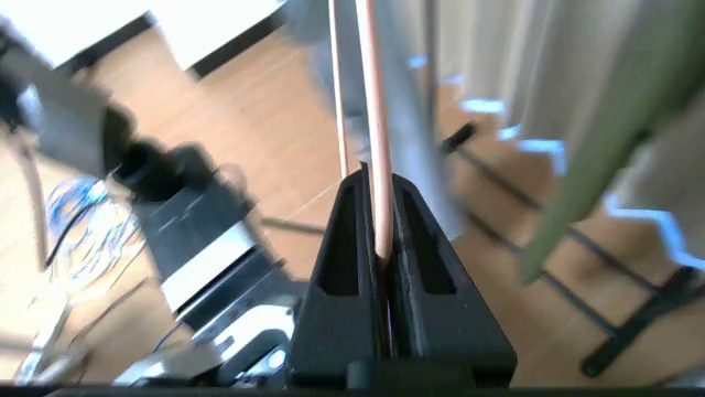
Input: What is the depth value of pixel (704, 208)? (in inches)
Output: 32.7
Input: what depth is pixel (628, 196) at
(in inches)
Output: 37.9
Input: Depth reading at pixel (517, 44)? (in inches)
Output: 36.2
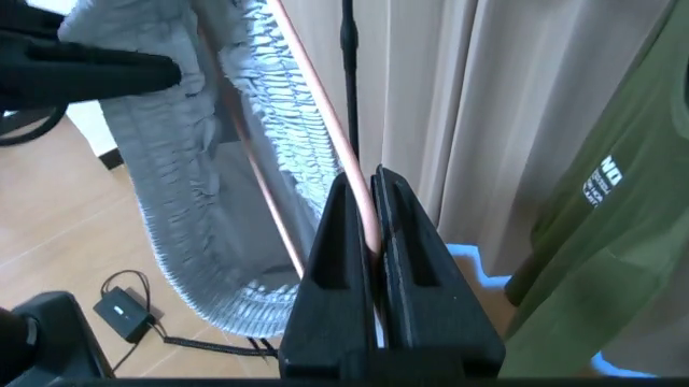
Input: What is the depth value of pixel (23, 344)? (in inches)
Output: 15.2
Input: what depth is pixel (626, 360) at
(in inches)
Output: 35.1
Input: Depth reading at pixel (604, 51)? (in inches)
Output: 21.2
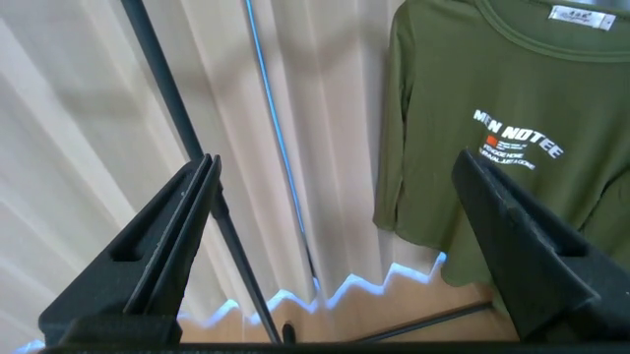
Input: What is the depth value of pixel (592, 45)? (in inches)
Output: 13.0
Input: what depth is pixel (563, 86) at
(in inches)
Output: 14.2
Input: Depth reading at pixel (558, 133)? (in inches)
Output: 15.4
